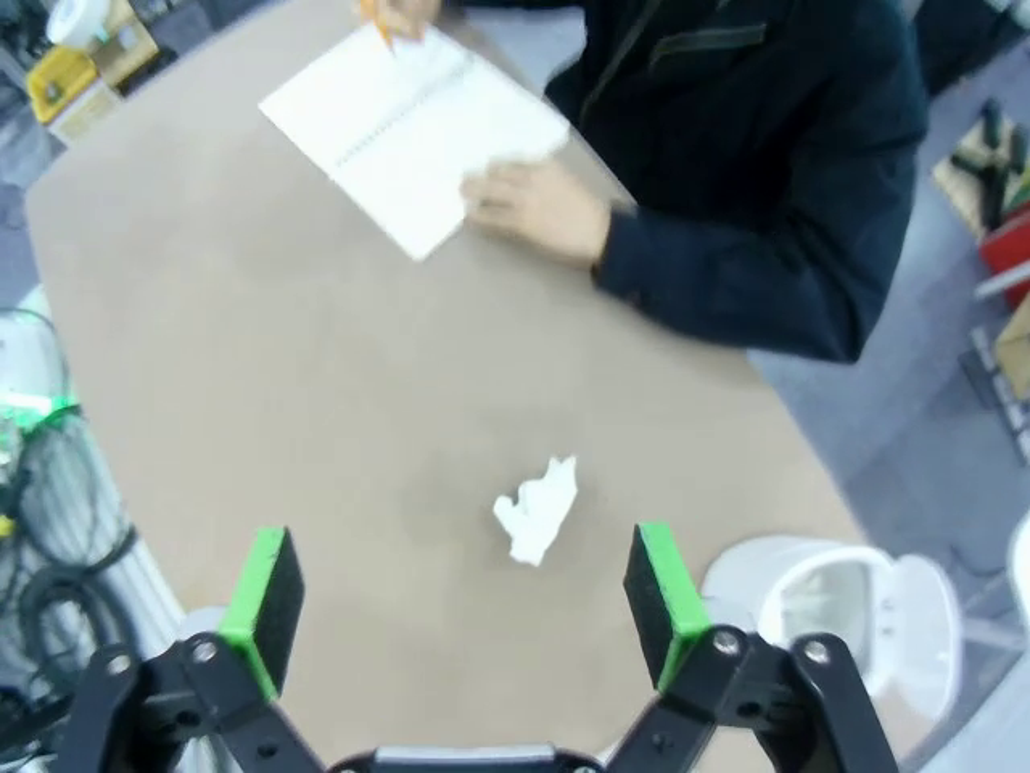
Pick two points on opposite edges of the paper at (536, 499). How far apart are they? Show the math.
True span: about 8.2 cm
Edge pixels: (511, 542), (560, 461)
Span in pixels = sqrt((560 - 511)^2 + (542 - 461)^2) = 95 px
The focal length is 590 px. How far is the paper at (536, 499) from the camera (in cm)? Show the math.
Depth = focal length * true span / span in pixels = 590 * 8.2 / 95 = 50.9 cm
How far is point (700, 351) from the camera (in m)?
0.53
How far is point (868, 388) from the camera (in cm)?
145.8
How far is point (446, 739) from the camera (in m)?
0.47
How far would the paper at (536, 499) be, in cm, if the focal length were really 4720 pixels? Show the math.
Depth = focal length * true span / span in pixels = 4720 * 8.2 / 95 = 407.4 cm
